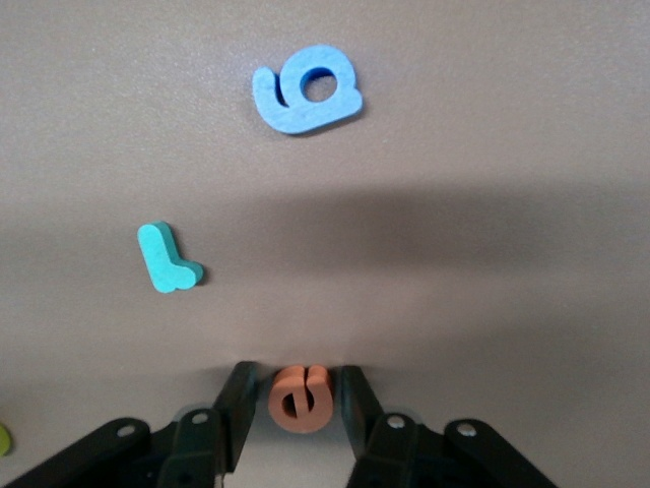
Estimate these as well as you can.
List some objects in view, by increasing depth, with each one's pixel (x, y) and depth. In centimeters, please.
1. blue foam letter: [284, 108]; 12.4 cm
2. blue foam letter: [169, 271]; 13.8 cm

